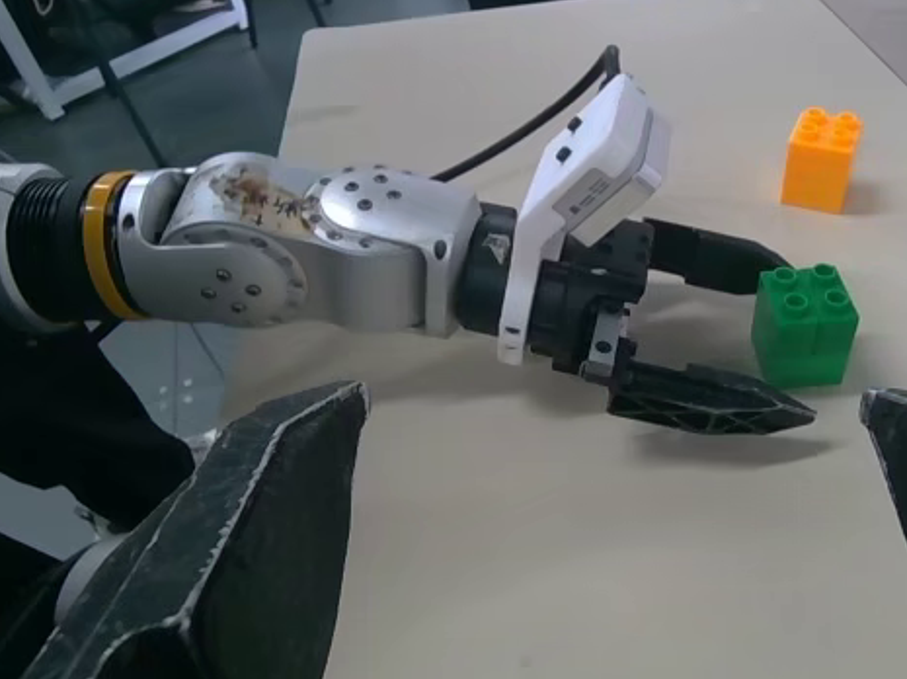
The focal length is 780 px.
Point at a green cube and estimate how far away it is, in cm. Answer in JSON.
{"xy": [804, 328], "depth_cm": 28.3}
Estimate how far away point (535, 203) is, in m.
0.26
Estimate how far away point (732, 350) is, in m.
0.32
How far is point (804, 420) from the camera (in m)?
0.28
